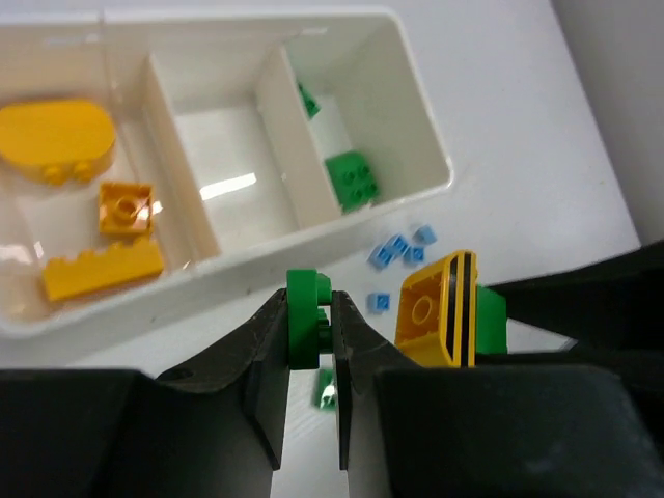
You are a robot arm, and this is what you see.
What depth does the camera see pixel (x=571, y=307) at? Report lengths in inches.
Roughly 7.3 in.
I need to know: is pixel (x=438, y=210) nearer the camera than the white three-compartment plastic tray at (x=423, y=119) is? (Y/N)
N
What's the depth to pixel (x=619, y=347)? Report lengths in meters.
Looks like 0.200 m.
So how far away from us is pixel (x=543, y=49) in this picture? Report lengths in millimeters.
Close to 544 mm.
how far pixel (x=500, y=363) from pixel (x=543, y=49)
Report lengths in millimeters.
It comes to 541 mm.
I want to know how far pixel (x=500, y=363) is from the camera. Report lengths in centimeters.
That's 16.7 cm.
